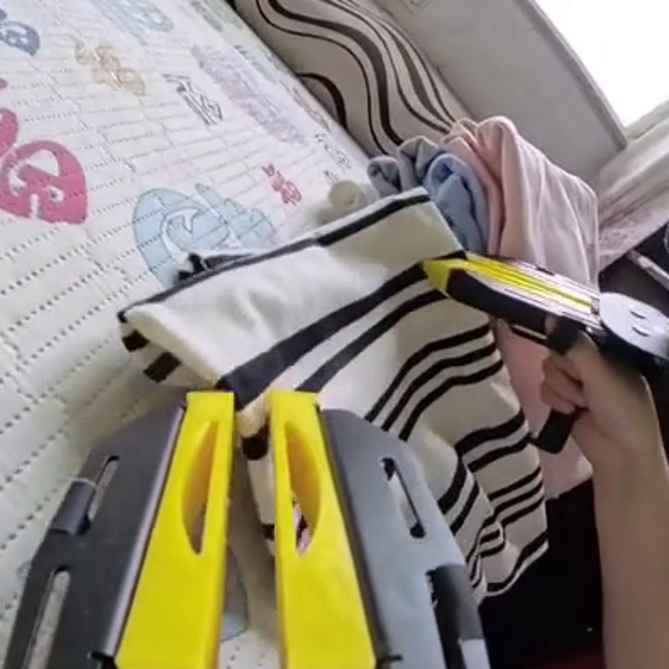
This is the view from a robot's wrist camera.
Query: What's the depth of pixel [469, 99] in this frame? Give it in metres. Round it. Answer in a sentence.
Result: Pixel [469, 99] is at a depth of 1.12m.
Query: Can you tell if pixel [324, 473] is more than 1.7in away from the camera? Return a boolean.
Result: true
